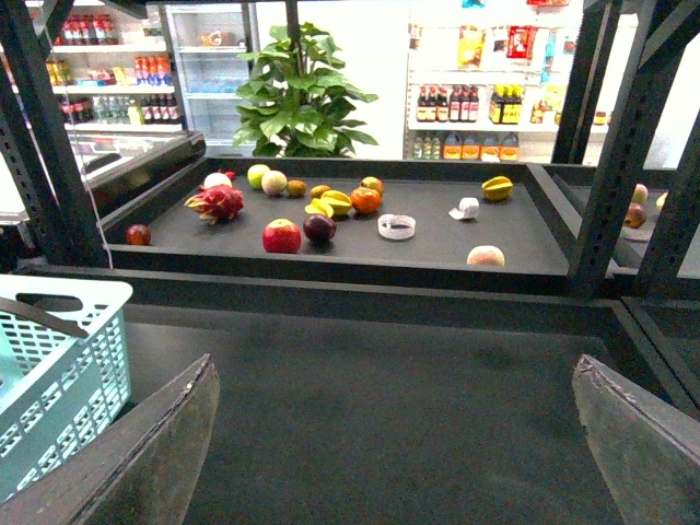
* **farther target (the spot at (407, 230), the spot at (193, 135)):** The spot at (193, 135).
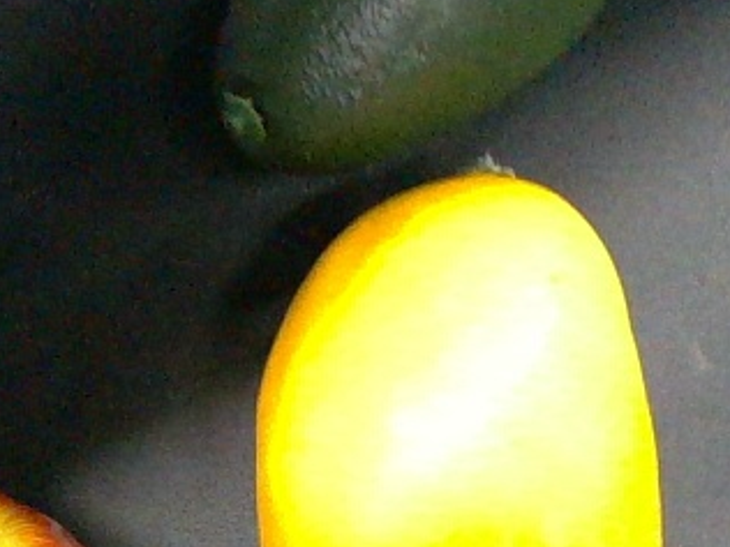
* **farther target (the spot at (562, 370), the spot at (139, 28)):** The spot at (139, 28).
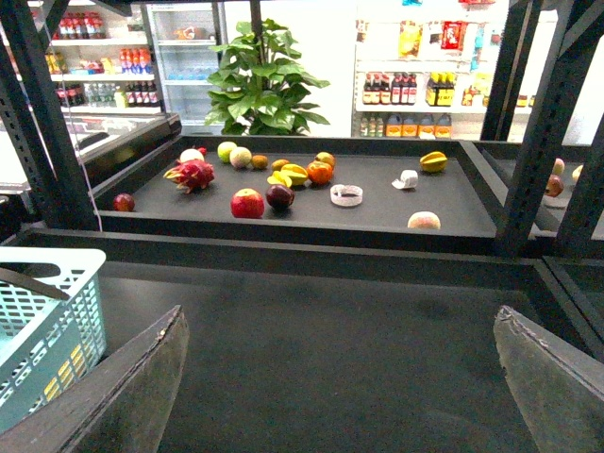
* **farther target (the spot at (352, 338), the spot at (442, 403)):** The spot at (352, 338).
